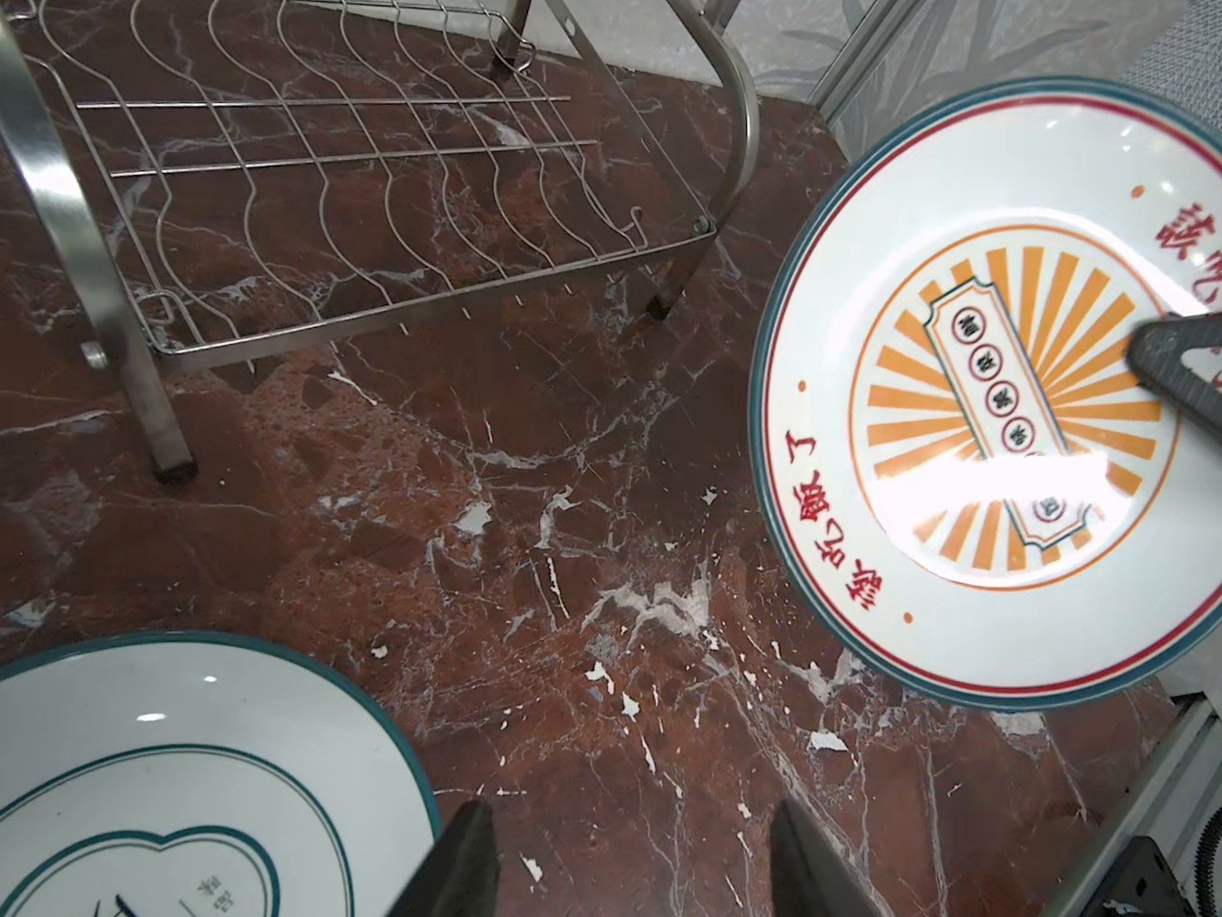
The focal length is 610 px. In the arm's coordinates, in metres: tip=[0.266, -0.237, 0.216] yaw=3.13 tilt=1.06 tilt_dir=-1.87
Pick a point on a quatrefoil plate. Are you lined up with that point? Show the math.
Quatrefoil plate: pixel (86, 855)
Going straight down, the gripper lands at: (413, 867)
Offset right in the image ≈ -0.109 m
Offset up in the image ≈ 0.004 m
Image right, in the arm's axes = (cos(yaw), sin(yaw)) = (cos(3.13), sin(3.13)) = (-1.000, 0.012)
Image up, in the arm's axes = (-sin(yaw), cos(yaw)) = (-0.012, -1.000)
Move = offset right × image right + offset up × image up = -0.109 × (-1.000, 0.012) + 0.004 × (-0.012, -1.000) = (0.109, -0.005) m
Target = tip + move = (0.266, -0.237) + (0.109, -0.005) = (0.375, -0.242) m
Distance to move = √(0.109² + (-0.005)²) = 0.109 m
Lined up (within 0.02 m)? 0.109 ≥ 0.02, so no
